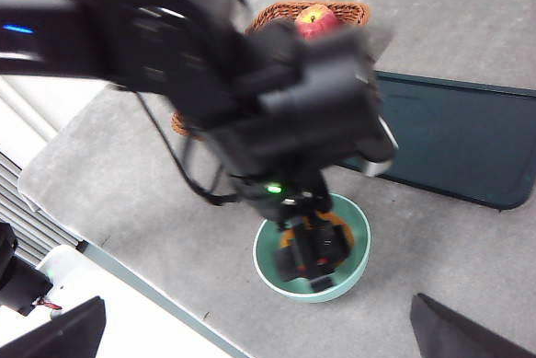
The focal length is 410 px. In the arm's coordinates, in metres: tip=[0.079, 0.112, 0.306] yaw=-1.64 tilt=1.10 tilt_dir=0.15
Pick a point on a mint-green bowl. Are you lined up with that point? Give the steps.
Mint-green bowl: pixel (347, 273)
Spot straight below the gripper: below the picture
Offset right in the picture: about -0.010 m
Offset up in the picture: about 0.146 m
Picture right, in the arm's axes = (cos(yaw), sin(yaw)) = (cos(-1.64), sin(-1.64)) = (-0.069, -0.998)
Picture up, in the arm's axes = (-sin(yaw), cos(yaw)) = (0.998, -0.069)
Move = offset right * picture right + offset up * picture up = -0.010 * (-0.069, -0.998) + 0.146 * (0.998, -0.069) = (0.146, 0.000) m
Goal = tip + move = (0.079, 0.112) + (0.146, 0.000) = (0.225, 0.112) m
Distance to move = sqrt(0.146^2 + 0.000^2) = 0.146 m
Lined up (within 0.02 m)? 0.146 >= 0.02, so no
